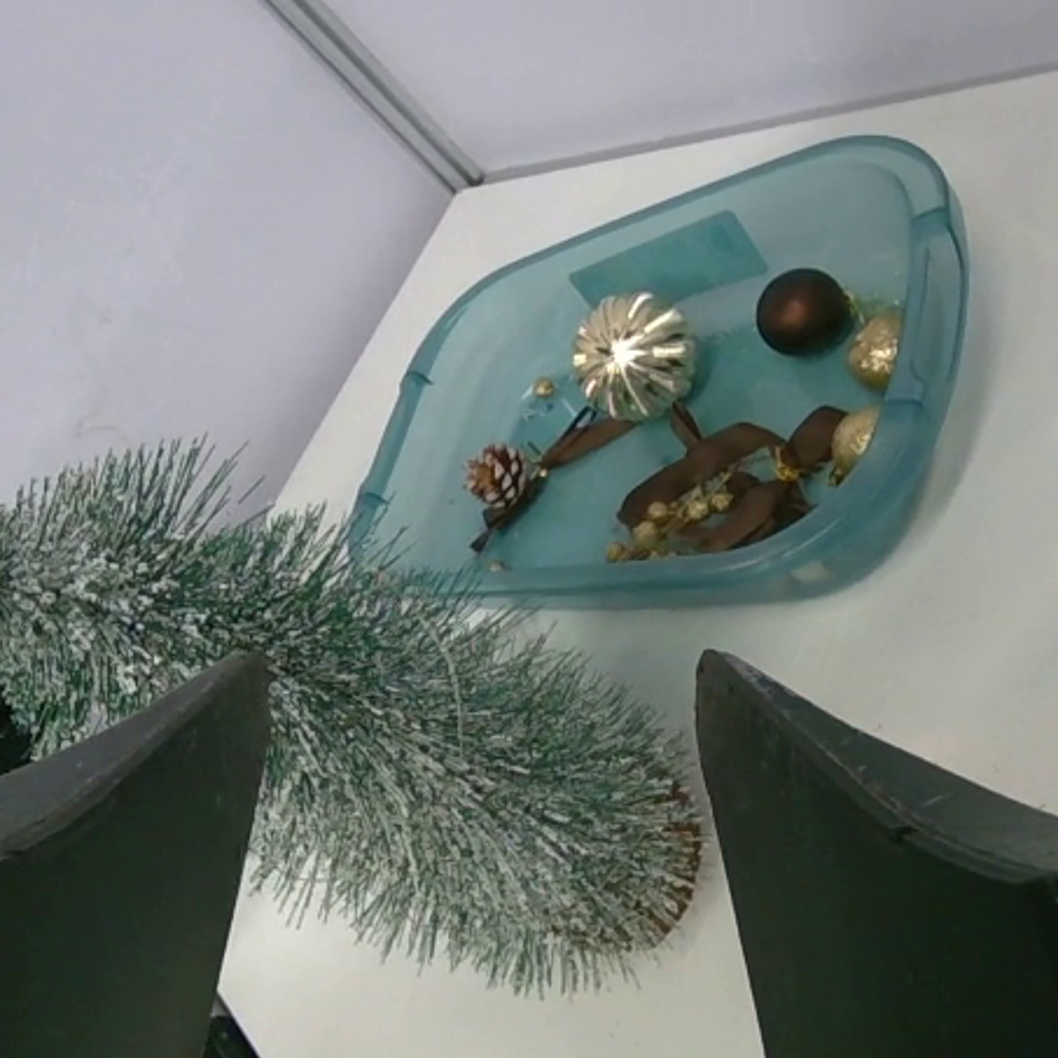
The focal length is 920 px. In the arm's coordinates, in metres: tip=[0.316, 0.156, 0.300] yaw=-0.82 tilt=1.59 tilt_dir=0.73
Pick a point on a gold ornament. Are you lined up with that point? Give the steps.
Gold ornament: pixel (634, 349)
Spot straight below the gripper: (1008, 1018)
Gap right in the image ≈ -0.057 m
Gap up in the image ≈ 0.351 m
Image right, in the arm's axes = (cos(yaw), sin(yaw)) = (cos(-0.82), sin(-0.82)) = (0.682, -0.731)
Image up, in the arm's axes = (-sin(yaw), cos(yaw)) = (0.731, 0.682)
Move = gap right × image right + gap up × image up = -0.057 × (0.682, -0.731) + 0.351 × (0.731, 0.682) = (0.218, 0.281) m
Target = tip + move = (0.316, 0.156) + (0.218, 0.281) = (0.534, 0.437) m
Distance to move = √(0.218² + 0.281²) = 0.356 m
Lined up (within 0.02 m)? 0.356 ≥ 0.02, so no
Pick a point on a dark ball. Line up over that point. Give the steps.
Dark ball: pixel (806, 314)
Spot straight below the gripper: (1008, 1018)
Gap right in the image ≈ 0.032 m (as if seen from straight overhead; perspective puts the point's pixel left of the landing spot)
Gap up in the image ≈ 0.331 m
Image right, in the arm's axes = (cos(yaw), sin(yaw)) = (cos(-0.82), sin(-0.82)) = (0.682, -0.731)
Image up, in the arm's axes = (-sin(yaw), cos(yaw)) = (0.731, 0.682)
Move = gap right × image right + gap up × image up = 0.032 × (0.682, -0.731) + 0.331 × (0.731, 0.682) = (0.264, 0.202) m
Target = tip + move = (0.316, 0.156) + (0.264, 0.202) = (0.580, 0.358) m
Distance to move = √(0.264² + 0.202²) = 0.332 m
Lined up before the move (within 0.02 m)? 0.332 ≥ 0.02, so no
